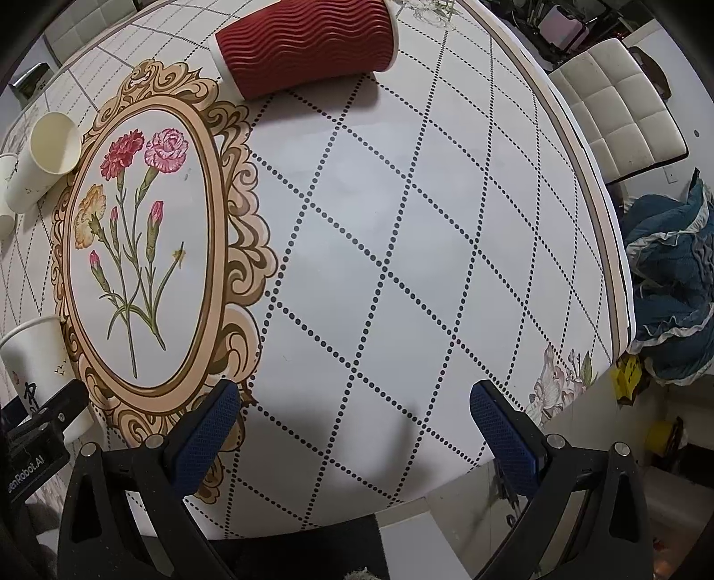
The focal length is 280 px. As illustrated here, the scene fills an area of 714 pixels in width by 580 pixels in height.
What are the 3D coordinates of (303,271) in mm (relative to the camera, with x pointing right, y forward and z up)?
(-30, 158, 18)

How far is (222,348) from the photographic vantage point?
15.1 cm

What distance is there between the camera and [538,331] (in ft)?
0.60

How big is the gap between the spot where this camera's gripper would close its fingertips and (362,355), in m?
0.03

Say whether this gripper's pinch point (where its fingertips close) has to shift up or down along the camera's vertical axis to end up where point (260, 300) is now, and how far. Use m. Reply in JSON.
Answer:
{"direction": "up", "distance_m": 0.039}

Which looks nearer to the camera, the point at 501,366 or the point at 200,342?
the point at 200,342

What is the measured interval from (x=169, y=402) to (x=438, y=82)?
32.6 cm

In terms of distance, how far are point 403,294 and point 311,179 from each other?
0.302 ft

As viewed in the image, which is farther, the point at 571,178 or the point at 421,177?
the point at 571,178

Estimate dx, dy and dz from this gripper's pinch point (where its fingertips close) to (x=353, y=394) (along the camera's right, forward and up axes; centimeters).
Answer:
(-0.2, 3.3, -1.9)

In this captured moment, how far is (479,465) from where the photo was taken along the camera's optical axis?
0.18 meters

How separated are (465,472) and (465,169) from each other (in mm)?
231

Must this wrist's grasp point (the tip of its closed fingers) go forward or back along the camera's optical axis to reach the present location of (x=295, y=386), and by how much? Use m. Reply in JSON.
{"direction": "forward", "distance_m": 0.028}

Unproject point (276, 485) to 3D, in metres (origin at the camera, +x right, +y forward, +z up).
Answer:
(-0.054, 0.154, -0.125)

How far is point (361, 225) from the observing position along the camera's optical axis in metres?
0.16

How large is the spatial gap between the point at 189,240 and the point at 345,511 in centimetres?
21.6

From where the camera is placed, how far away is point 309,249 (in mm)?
159

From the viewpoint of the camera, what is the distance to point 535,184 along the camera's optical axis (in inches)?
7.30

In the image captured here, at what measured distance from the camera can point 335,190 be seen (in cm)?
16.1

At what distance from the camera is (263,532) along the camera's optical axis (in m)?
0.15

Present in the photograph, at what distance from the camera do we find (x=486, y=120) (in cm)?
17.9

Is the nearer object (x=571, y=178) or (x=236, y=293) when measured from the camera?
(x=236, y=293)

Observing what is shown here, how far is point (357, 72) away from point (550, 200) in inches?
7.54

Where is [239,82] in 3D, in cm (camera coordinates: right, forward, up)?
(-7.0, 11.7, 13.5)

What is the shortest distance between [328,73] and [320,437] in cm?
23.8
